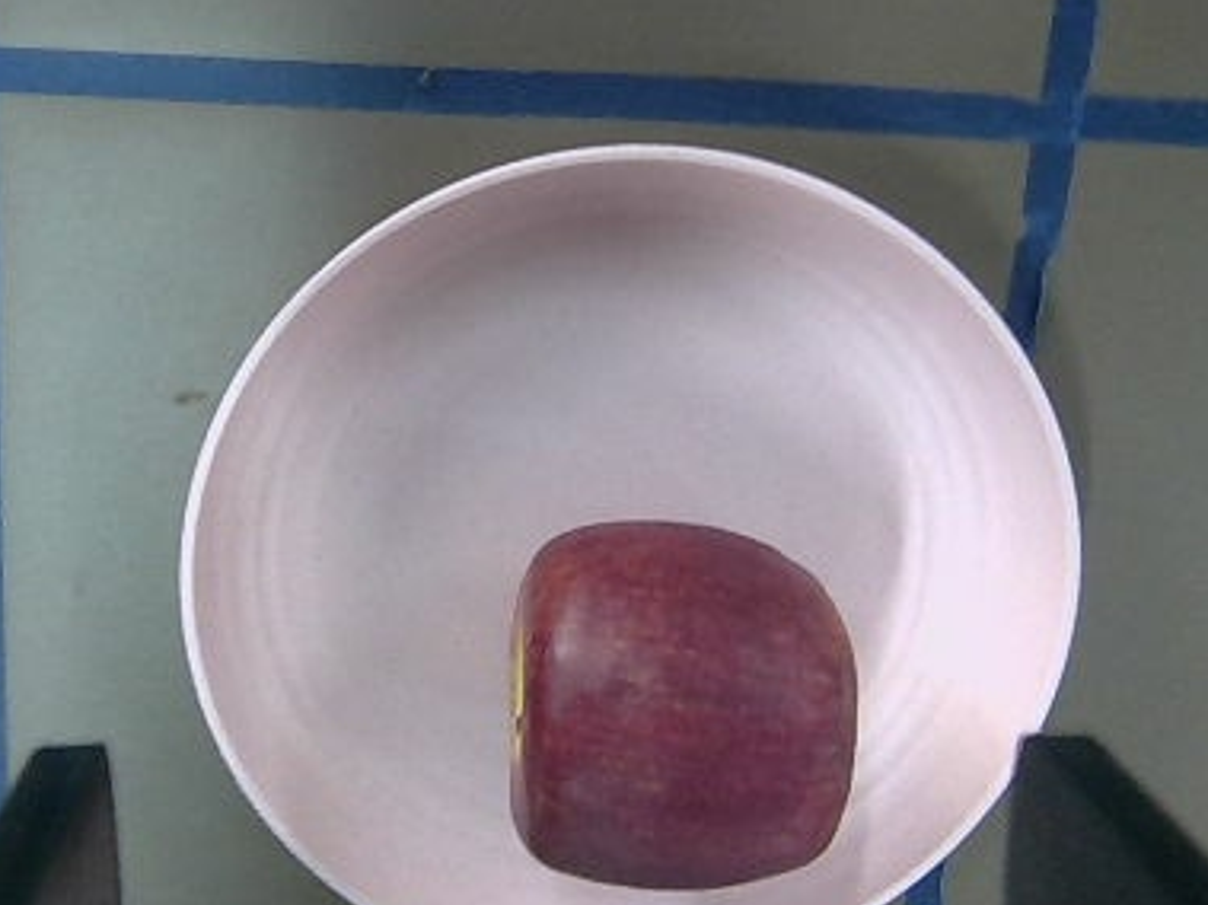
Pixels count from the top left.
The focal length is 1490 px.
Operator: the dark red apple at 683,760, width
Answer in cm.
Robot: 6.6 cm
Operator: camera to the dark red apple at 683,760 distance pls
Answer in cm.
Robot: 28.1 cm
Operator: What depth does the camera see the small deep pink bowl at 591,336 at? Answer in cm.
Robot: 33.6 cm
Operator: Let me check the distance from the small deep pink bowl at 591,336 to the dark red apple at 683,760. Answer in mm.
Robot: 100 mm
